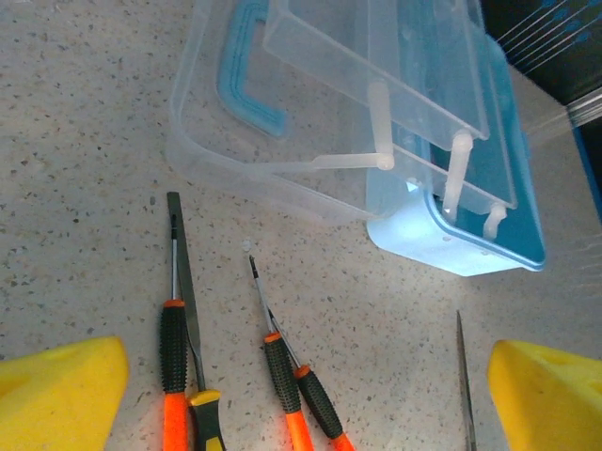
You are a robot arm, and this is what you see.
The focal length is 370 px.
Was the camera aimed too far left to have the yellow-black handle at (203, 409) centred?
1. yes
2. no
2
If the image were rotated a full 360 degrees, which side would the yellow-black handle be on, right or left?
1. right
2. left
2
